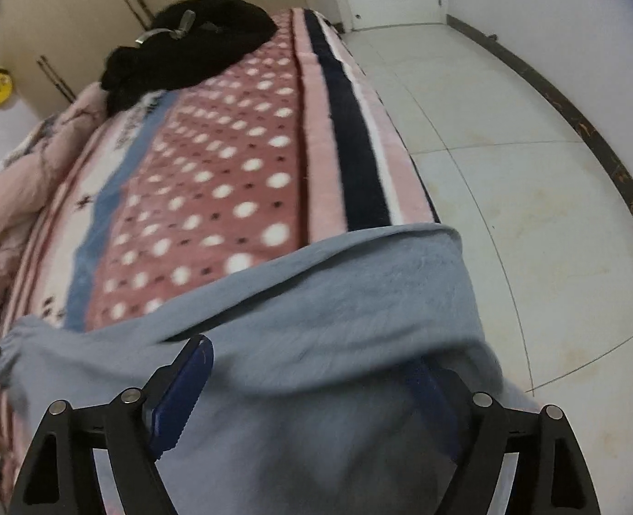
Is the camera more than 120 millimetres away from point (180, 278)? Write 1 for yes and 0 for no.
1
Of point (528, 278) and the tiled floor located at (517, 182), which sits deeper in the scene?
the tiled floor located at (517, 182)
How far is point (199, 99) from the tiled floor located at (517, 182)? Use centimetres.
95.5 centimetres
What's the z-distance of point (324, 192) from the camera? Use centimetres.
22.3 centimetres
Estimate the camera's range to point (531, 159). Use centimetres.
78.3 centimetres
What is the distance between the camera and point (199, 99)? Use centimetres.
40.6 centimetres
